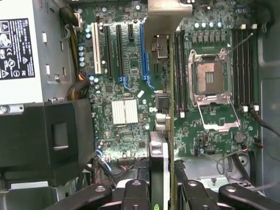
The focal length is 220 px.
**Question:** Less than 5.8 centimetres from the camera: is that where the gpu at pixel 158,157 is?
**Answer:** No

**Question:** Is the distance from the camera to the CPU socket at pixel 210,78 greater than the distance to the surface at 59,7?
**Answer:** Yes

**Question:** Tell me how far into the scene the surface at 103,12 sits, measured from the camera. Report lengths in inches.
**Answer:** About 14.8 inches

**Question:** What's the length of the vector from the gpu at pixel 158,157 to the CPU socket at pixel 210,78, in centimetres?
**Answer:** About 29.4 centimetres

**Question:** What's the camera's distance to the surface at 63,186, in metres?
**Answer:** About 0.290 metres

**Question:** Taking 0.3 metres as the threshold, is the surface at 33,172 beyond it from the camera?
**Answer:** No

